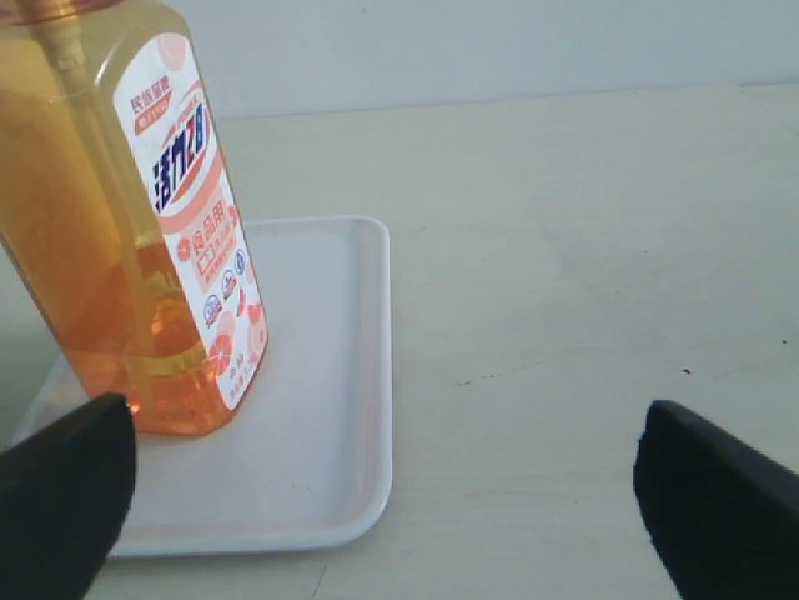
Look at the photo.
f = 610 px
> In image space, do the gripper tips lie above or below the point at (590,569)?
above
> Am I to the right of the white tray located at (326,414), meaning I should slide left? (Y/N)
Y
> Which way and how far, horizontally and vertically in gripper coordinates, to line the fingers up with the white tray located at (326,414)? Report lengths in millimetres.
37 mm left and 120 mm down
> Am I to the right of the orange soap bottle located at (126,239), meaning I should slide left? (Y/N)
Y
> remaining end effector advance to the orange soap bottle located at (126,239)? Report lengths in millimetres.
146 mm
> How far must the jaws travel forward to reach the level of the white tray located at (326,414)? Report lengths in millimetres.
191 mm
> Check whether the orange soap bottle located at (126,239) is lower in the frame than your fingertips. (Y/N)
N
